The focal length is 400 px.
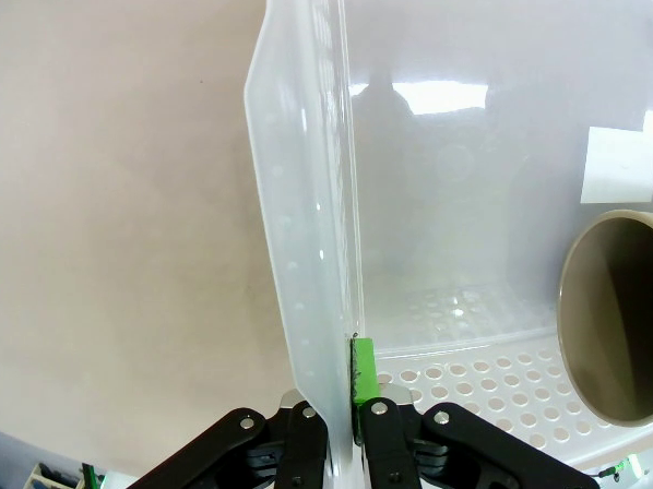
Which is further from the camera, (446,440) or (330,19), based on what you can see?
(330,19)

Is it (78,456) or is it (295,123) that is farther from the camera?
(78,456)

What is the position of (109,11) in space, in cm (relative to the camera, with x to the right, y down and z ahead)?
(-9.3, -9.9, 13.0)

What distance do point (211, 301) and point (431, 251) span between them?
0.363 feet

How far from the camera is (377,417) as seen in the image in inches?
3.71

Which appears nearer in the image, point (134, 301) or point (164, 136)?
point (164, 136)

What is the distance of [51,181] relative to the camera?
0.546 ft

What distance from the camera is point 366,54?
13.9 centimetres

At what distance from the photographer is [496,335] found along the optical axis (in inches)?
7.57

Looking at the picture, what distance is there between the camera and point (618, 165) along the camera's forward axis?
14.9cm

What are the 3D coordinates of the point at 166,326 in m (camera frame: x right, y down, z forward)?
(-0.088, 0.045, 0.202)

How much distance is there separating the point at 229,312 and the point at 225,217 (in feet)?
0.17

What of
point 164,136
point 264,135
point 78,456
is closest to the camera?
point 264,135

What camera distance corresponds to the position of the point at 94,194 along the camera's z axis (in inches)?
6.65

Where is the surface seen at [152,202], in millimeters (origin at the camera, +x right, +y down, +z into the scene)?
(-80, -19, 170)

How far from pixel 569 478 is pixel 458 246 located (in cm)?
12.1

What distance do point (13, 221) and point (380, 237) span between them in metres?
0.20

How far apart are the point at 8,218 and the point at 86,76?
0.10m

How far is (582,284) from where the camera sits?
16.6 centimetres

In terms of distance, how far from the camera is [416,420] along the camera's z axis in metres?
0.10

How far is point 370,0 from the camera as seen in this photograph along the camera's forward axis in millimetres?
129

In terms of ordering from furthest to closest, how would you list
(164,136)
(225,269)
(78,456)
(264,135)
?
(78,456)
(225,269)
(164,136)
(264,135)

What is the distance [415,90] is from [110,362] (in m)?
0.23
